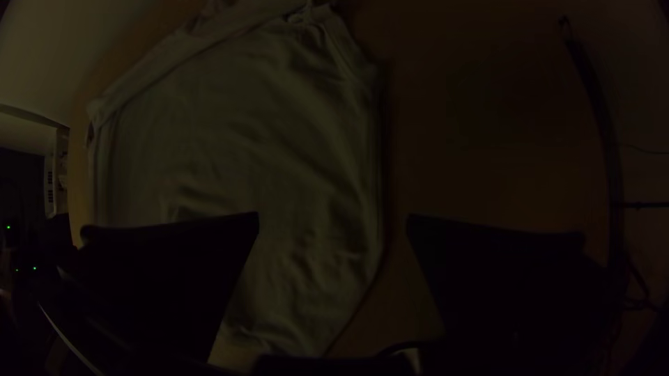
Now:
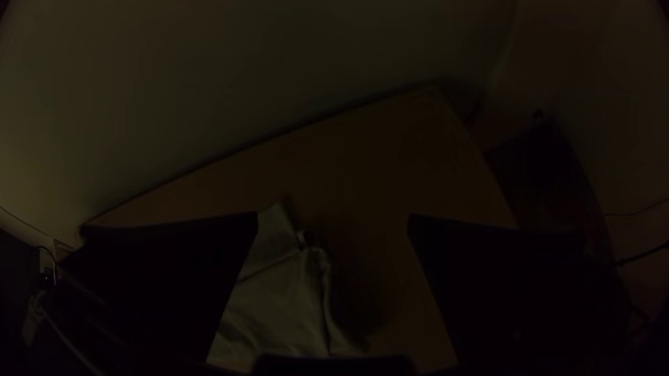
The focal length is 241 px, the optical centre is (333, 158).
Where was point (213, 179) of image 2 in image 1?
out of view
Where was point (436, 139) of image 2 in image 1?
out of view
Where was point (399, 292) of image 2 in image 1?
[416, 17]
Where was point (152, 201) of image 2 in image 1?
[157, 9]
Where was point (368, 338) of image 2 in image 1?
[376, 64]
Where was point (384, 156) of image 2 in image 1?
out of view
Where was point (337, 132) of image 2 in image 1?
out of view
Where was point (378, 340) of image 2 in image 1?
[390, 68]
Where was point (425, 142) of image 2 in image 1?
out of view
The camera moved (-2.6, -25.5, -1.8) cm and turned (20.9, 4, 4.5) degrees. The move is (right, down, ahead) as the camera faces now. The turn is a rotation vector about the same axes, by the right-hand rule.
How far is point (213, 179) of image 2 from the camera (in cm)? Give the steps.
In image 1: out of view, so can't triangulate
Estimated depth ~ 41.3 cm
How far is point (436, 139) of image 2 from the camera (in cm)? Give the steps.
In image 1: out of view, so can't triangulate
Estimated depth ~ 37.4 cm
